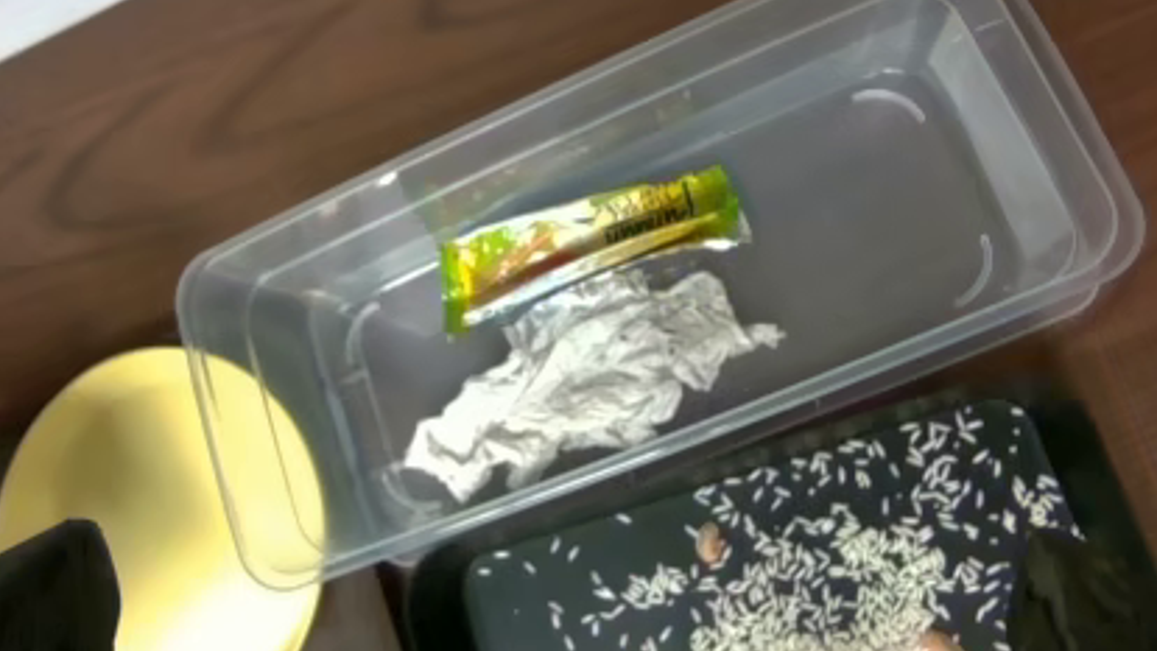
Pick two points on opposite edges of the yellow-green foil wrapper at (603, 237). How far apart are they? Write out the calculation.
True span ≈ 13.3 cm
Edge pixels: (442, 289), (735, 195)
Span in the image = √((735 − 442)² + (289 − 195)²) = 308 px
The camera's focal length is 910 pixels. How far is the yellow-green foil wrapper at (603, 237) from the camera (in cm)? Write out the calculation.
Distance from the camera = focal length × true span / span in the image = 910 × 13.3 / 308 = 39.3 cm
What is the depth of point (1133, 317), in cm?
35.4
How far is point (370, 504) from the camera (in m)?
0.41
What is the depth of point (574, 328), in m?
0.38
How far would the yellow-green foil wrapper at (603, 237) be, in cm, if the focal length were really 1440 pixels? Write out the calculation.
Distance from the camera = focal length × true span / span in the image = 1440 × 13.3 / 308 = 62.2 cm
